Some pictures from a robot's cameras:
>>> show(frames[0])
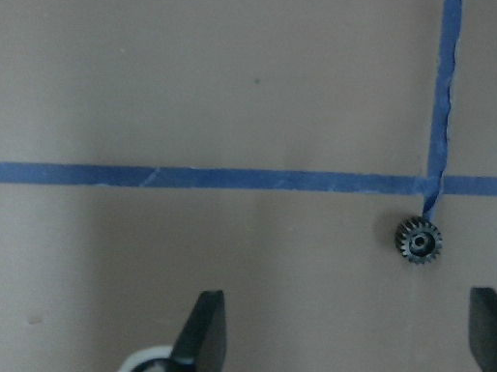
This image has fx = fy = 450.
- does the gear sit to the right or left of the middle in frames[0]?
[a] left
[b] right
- b
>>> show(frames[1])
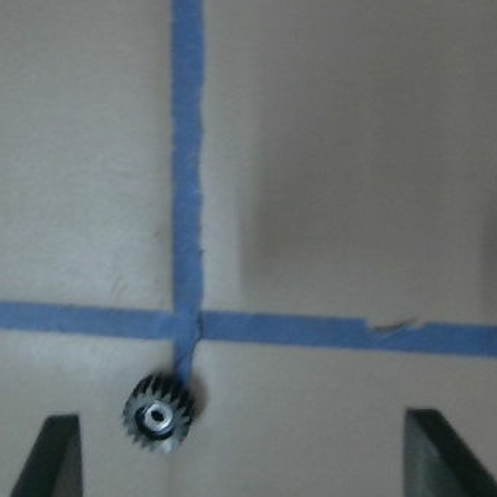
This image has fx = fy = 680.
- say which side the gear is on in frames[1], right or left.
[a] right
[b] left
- b
